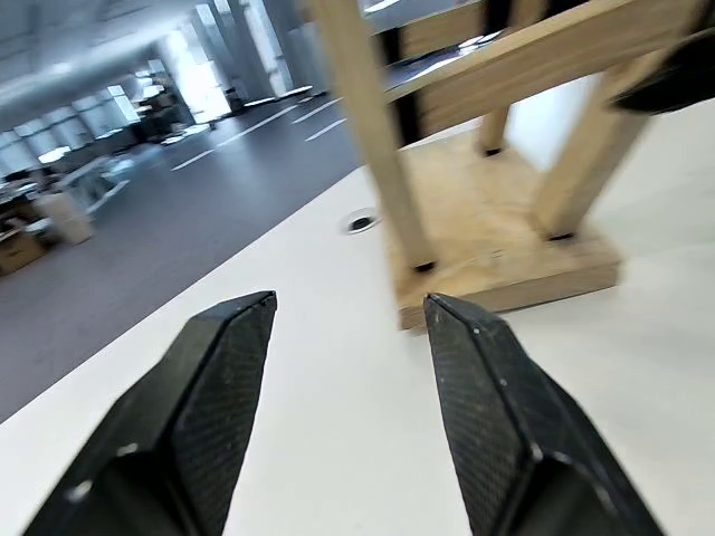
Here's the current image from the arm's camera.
**I'd like to know the distance between the surface at (502, 83) and the surface at (451, 17). Give it in millimetres.**
163

**Give me the direct distance from the surface at (573, 164) to the seat board @ (503, 223). Give it in millimetres.**
69

**Is the gap between the camera and the seat board @ (503, 223) smaller than 580 mm? Reply YES or NO.**
YES

**Say the depth of the surface at (434, 299). Give it in millimetres.**
93

**Tell me which of the surface at (560, 242) and the surface at (483, 514) is more distant from the lens.**
surface at (560, 242)

**In this photo, does the surface at (16, 418) lie less than 200 mm from the point the shot was taken from? Reply YES or NO.**
NO

